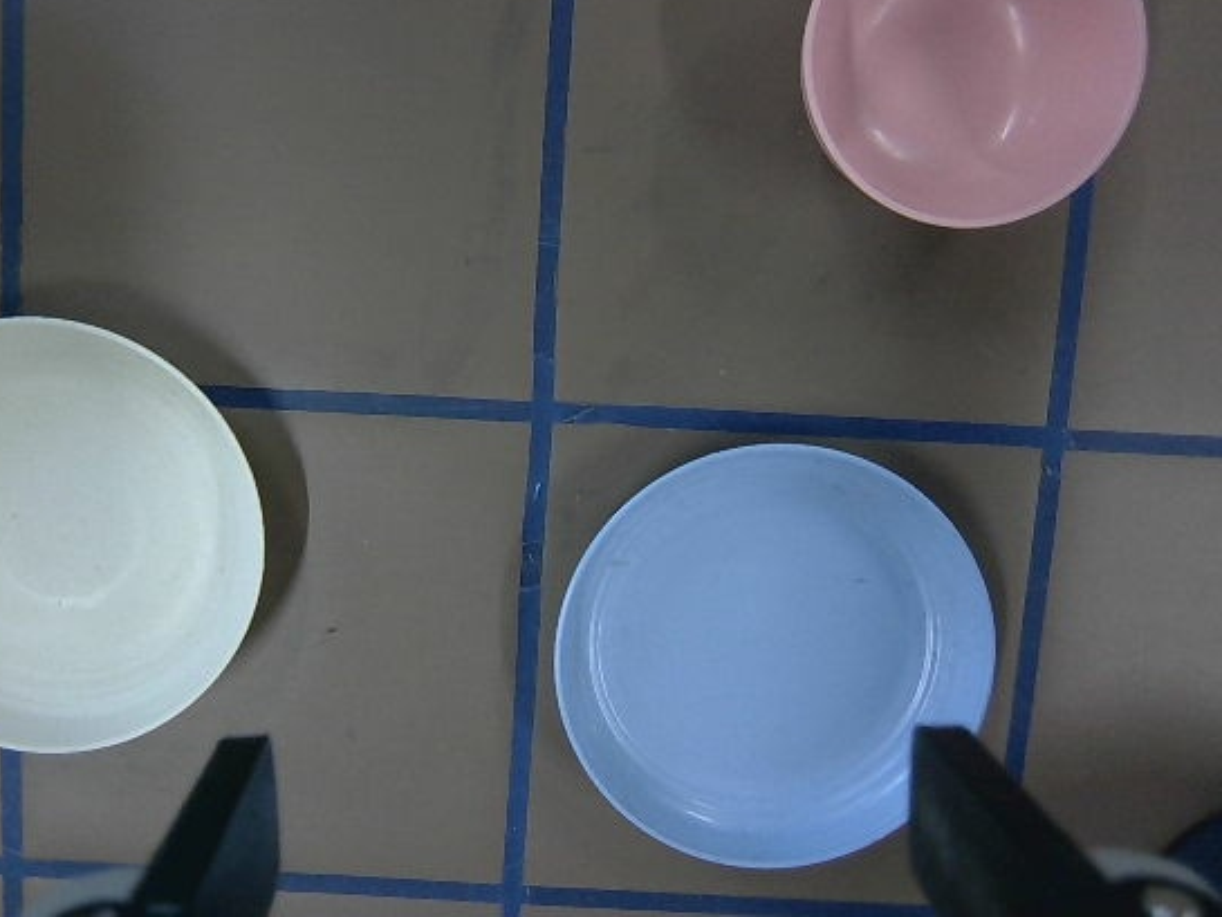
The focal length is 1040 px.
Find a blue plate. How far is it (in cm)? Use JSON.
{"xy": [772, 651], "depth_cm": 49.0}
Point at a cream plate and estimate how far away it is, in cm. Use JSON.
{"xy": [43, 534], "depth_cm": 48.3}
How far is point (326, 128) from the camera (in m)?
0.47
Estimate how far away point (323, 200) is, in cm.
47.1
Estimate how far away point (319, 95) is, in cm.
46.5
